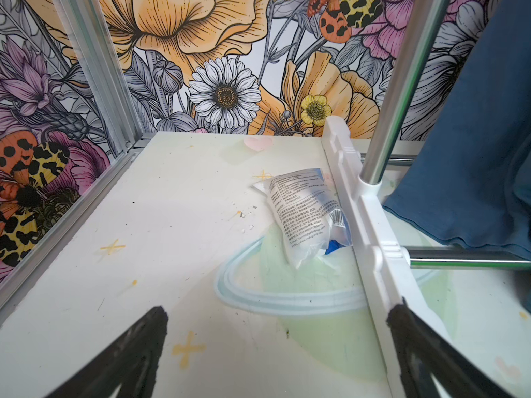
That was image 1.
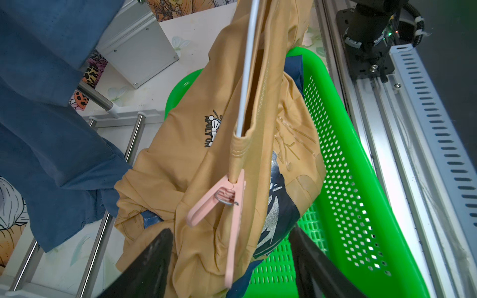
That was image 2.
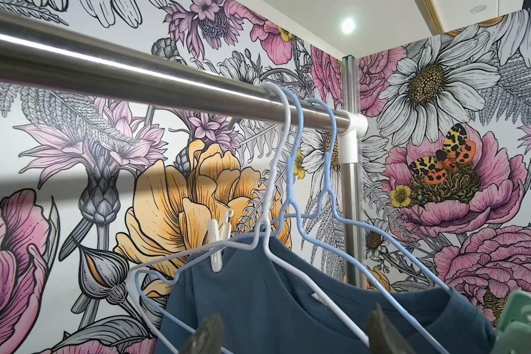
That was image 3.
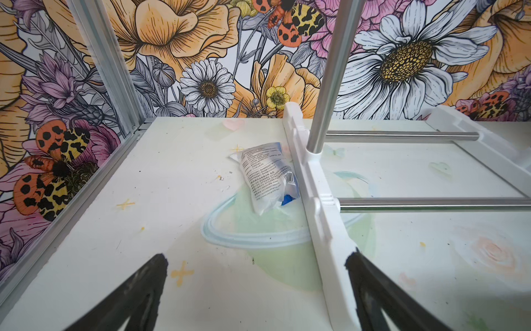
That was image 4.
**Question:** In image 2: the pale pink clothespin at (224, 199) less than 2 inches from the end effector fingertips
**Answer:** Yes

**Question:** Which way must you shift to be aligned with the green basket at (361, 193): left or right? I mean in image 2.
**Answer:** Right

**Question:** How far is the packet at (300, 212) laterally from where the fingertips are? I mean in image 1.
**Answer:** Right by 0.8 inches

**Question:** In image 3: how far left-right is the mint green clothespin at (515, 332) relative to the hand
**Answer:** Right by 5.1 inches

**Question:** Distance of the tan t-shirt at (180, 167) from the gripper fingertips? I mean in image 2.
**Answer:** 5.9 inches

